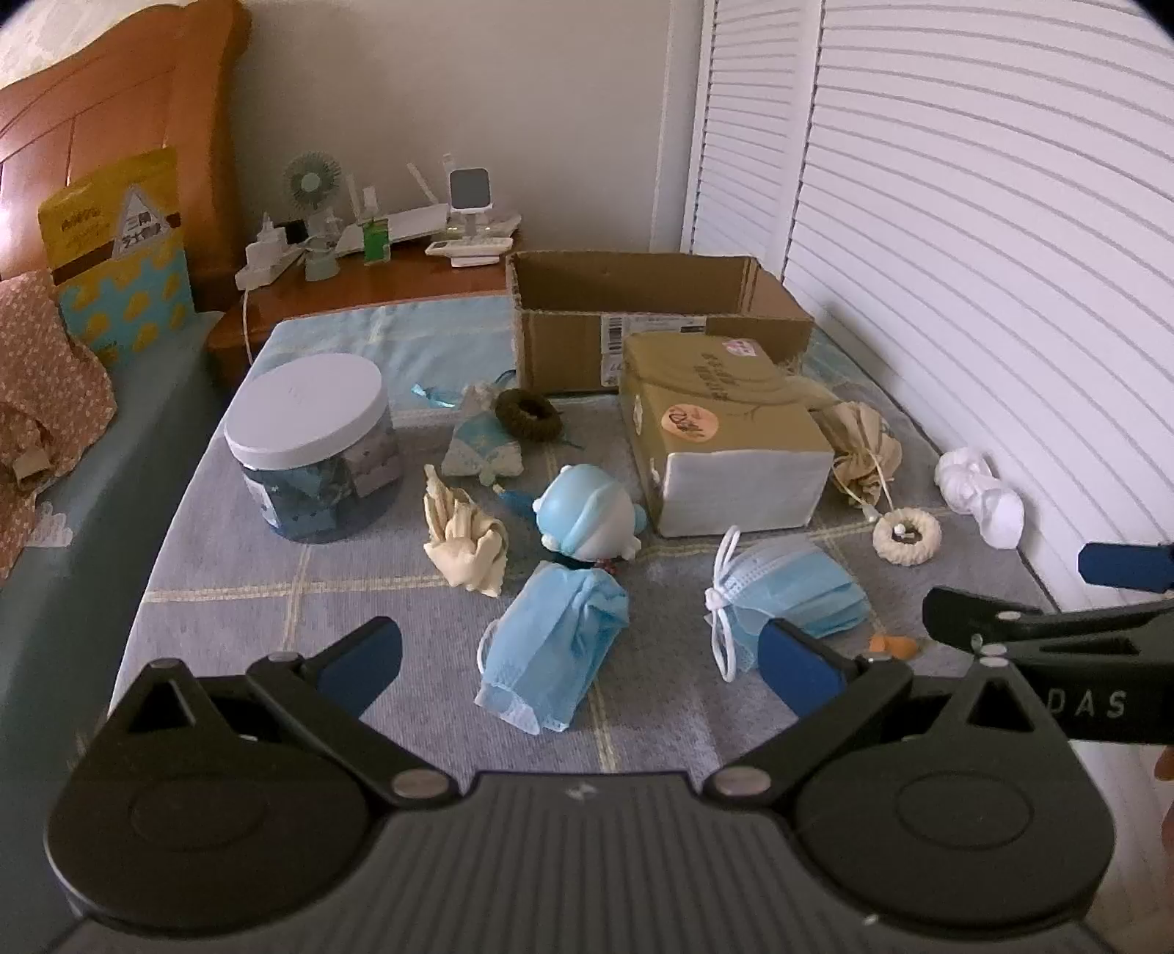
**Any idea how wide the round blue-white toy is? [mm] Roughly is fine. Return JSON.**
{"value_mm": 56}

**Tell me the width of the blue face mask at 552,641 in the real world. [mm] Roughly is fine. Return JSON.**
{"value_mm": 47}

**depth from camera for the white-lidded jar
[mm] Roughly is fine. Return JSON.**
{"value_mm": 253}

